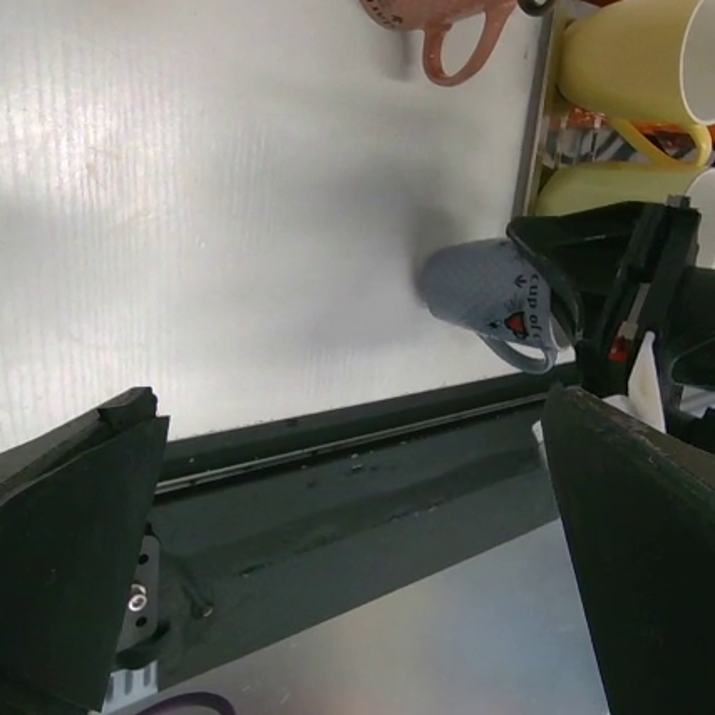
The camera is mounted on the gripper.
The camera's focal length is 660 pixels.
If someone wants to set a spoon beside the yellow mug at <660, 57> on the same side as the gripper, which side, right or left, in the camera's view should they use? left
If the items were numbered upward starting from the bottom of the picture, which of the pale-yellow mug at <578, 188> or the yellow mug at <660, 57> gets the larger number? the yellow mug
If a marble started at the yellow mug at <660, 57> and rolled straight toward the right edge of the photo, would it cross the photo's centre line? no
